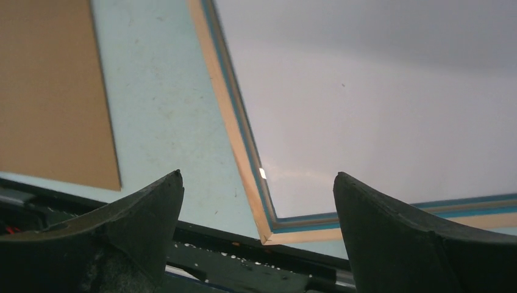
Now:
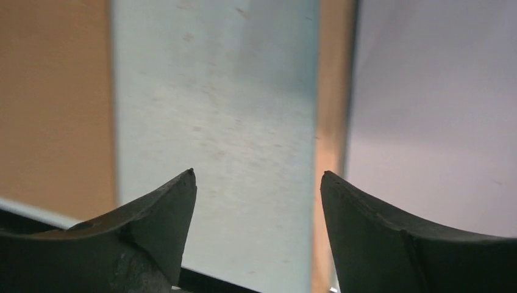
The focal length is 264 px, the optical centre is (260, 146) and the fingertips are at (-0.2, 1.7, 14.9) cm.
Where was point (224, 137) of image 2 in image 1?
[170, 100]
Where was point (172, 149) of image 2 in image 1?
[142, 117]
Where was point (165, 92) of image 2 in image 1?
[132, 78]
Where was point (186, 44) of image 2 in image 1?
[137, 45]
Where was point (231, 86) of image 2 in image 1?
[166, 65]
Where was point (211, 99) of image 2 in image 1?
[156, 76]
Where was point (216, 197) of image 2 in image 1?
[176, 148]
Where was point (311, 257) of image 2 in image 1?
[243, 184]
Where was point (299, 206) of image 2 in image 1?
[228, 141]
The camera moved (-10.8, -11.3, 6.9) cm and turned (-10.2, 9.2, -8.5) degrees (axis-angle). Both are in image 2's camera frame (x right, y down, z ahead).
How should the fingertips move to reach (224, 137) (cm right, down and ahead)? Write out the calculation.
Same point in image 1: (170, 100)
Lens distortion: small
Corrected for the turn = (170, 100) rotated by (10.2, -9.2, 8.5) degrees = (126, 26)
Shift in y = 26 − 137 = -111 px
Pixels from centre = 26 − 146 = -120 px
Depth = (focal length × move down − pixels from centre × move ahead) / shift = (264 × (-11.3) − (-120) × 6.9) / (-111) = (-2983.2 − (-828)) / (-111) = -2155.2 / (-111) = 19.4 cm
Right of the camera = (x − centre x) × depth / focal length = (224 − 260) × 19.4 / 264 = -2.6 cm
Down from the camera = (y − centre y) × depth / focal length = (137 − 146) × 19.4 / 264 = -0.7 cm
Offset = (right, down, depth) − fingertips = (-2.6, -0.7, 19.4) − (-0.2, 1.7, 14.9) = (-2.4, -2.4, 4.5) cm
Would closing now pinch that exact spot? no
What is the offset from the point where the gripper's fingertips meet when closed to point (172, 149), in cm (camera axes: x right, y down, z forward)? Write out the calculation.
Same point in image 1: (142, 117)
Lens distortion: small
Corrected for the turn = (142, 117) rotated by (10.2, -9.2, 8.5) degrees = (90, 40)
Shift in y = 40 − 149 = -109 px
Pixels from centre = 40 − 146 = -106 px
Depth = (focal length × move down − pixels from centre × move ahead) / shift = (264 × (-11.3) − (-106) × 6.9) / (-109) = (-2983.2 − (-731.4)) / (-109) = -2251.8 / (-109) = 20.7 cm
Right of the camera = (x − centre x) × depth / focal length = (172 − 260) × 20.7 / 264 = -6.9 cm
Down from the camera = (y − centre y) × depth / focal length = (149 − 146) × 20.7 / 264 = 0.2 cm
Offset = (right, down, depth) − fingertips = (-6.9, 0.2, 20.7) − (-0.2, 1.7, 14.9) = (-6.7, -1.5, 5.8) cm
Would closing now pinch that exact spot? no
